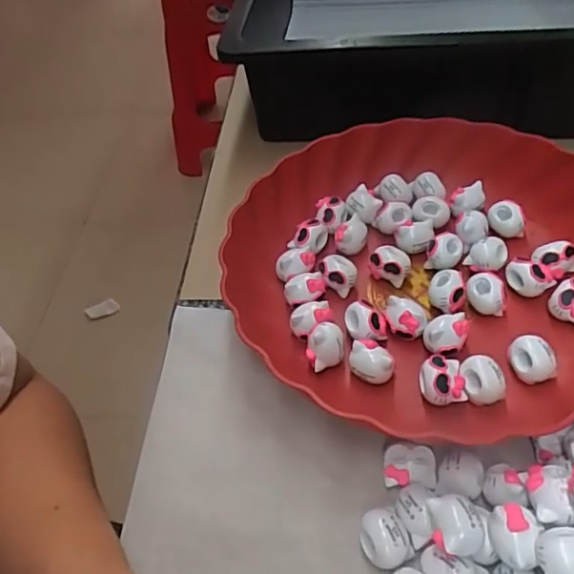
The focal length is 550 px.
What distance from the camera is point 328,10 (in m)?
0.640

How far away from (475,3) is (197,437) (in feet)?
1.758

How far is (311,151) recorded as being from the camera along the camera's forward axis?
0.394m

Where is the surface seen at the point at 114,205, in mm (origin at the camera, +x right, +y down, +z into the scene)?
(-637, -302, 2050)

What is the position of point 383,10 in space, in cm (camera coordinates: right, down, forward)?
(11.0, -31.5, 63.1)

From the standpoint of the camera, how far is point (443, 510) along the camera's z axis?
0.806 ft

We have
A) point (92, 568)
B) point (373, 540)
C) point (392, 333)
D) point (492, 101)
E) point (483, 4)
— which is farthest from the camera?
point (483, 4)

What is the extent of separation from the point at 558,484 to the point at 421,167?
23.9 centimetres

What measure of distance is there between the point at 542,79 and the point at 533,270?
0.515 feet

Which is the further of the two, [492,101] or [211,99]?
[211,99]

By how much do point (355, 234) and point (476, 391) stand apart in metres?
0.135

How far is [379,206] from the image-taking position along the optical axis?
390mm

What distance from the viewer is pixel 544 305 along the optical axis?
339 mm

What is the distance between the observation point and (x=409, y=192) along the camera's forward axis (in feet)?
1.320

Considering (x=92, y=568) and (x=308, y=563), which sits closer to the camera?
(x=92, y=568)

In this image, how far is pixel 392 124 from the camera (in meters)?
0.402

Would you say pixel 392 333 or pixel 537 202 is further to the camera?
pixel 537 202

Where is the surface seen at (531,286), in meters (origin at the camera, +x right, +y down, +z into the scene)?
(0.148, 0.000, 0.335)

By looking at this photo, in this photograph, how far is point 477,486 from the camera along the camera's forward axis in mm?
268

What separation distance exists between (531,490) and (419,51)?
0.962 ft

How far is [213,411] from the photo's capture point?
0.327 m

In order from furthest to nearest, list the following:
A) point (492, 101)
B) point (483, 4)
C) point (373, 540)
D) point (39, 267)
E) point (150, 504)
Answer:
1. point (39, 267)
2. point (483, 4)
3. point (492, 101)
4. point (150, 504)
5. point (373, 540)

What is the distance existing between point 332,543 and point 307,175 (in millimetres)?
237
